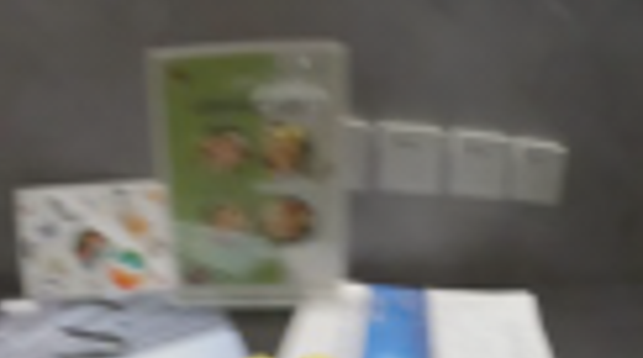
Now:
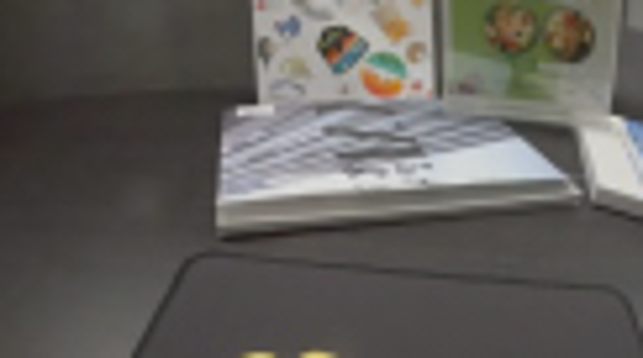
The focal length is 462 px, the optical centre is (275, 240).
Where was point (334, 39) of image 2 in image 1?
[84, 239]
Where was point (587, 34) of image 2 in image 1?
[307, 216]
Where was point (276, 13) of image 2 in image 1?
[36, 217]
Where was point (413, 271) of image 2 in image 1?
out of view
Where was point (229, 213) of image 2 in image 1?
out of view
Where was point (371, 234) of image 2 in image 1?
out of view
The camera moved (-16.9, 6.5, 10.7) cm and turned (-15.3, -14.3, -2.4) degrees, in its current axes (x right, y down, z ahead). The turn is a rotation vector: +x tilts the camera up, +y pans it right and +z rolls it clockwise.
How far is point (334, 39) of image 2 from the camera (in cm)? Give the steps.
Same point in image 1: (84, 239)
Lens distortion: too large to triangulate
Estimated depth ≈ 49.3 cm
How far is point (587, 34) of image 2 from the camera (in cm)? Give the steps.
Same point in image 1: (307, 216)
Lens distortion: too large to triangulate
Estimated depth ≈ 37.9 cm
